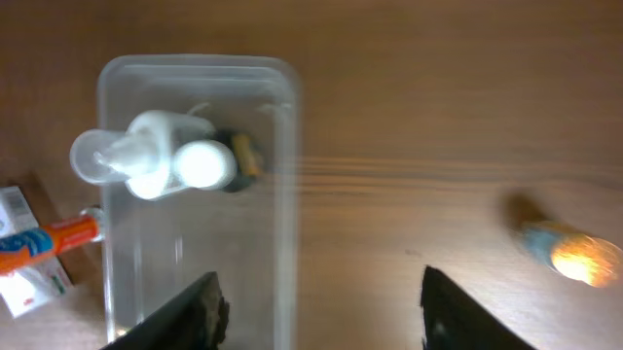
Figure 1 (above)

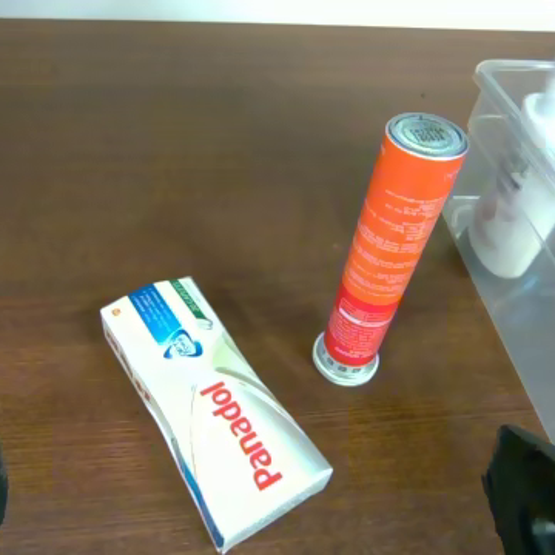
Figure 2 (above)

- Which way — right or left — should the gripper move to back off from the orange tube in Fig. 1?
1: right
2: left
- 1
